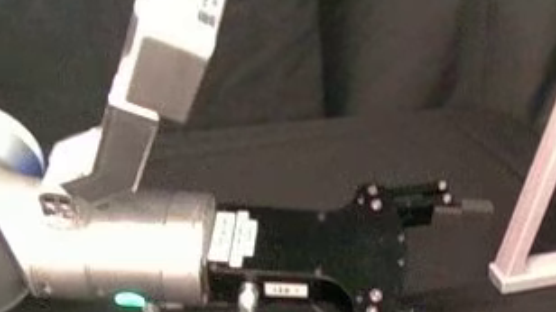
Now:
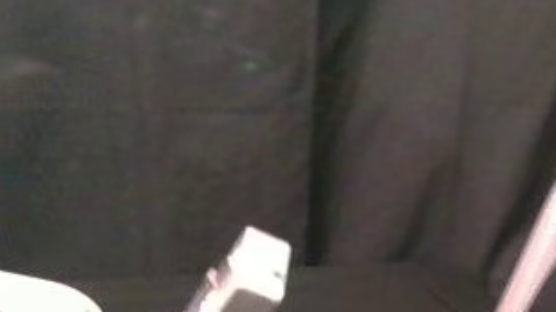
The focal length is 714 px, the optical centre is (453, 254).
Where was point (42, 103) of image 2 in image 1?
out of view
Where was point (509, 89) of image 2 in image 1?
out of view
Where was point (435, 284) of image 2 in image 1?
[475, 130]
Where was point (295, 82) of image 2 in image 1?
out of view
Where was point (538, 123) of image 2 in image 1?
out of view
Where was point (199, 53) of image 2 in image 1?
out of view
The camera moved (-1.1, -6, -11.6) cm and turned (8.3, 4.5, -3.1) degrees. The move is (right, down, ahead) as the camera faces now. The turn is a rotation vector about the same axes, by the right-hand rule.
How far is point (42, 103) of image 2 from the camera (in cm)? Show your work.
In image 1: out of view, so can't triangulate
Estimated depth ≈ 70.6 cm
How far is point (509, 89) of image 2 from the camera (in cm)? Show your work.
In image 1: out of view, so can't triangulate
Estimated depth ≈ 88.3 cm
